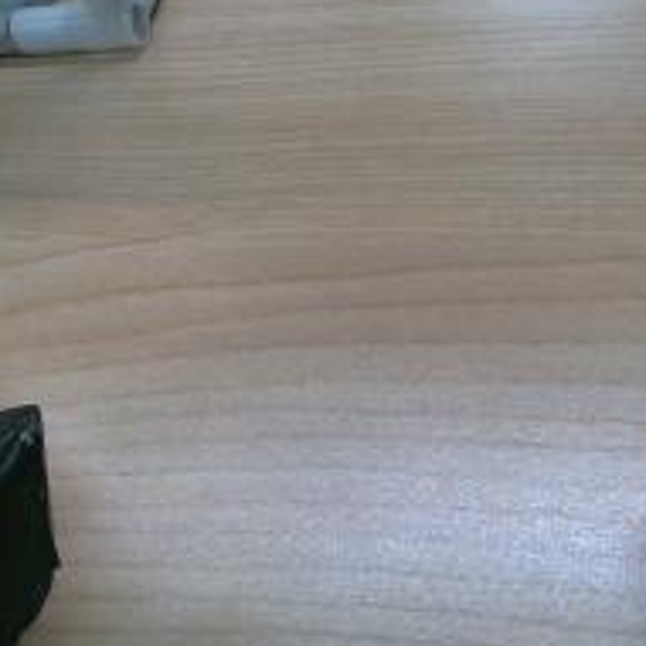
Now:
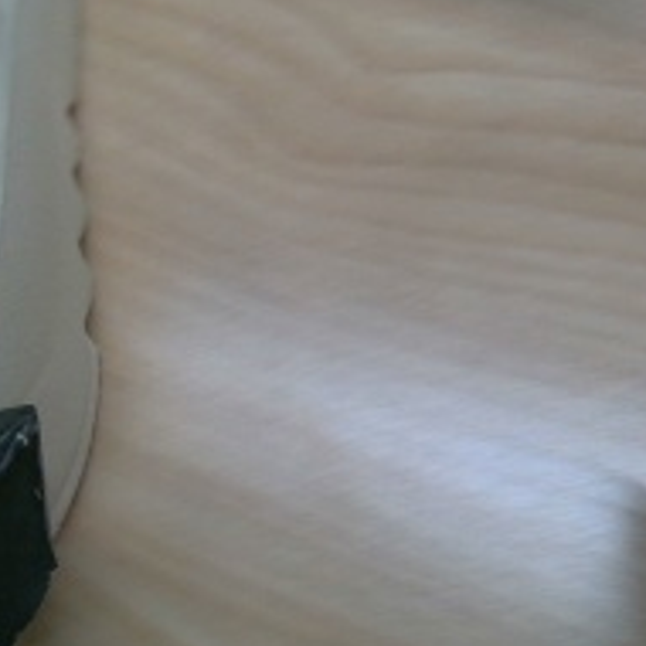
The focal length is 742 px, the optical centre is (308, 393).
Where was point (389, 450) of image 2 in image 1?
out of view
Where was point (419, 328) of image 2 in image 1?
out of view
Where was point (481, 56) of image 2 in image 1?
[7, 251]
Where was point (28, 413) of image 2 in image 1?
on the gripper
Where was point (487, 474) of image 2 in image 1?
hidden
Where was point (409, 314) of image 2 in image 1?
out of view
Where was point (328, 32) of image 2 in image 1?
out of view
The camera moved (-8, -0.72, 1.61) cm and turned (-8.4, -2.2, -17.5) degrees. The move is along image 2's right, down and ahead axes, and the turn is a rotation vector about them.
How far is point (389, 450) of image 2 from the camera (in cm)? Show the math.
Same point in image 1: out of view, so can't triangulate
Depth by eye ~ 11.8 cm
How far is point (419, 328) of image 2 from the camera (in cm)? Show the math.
Same point in image 1: out of view, so can't triangulate
Depth by eye ~ 12.5 cm
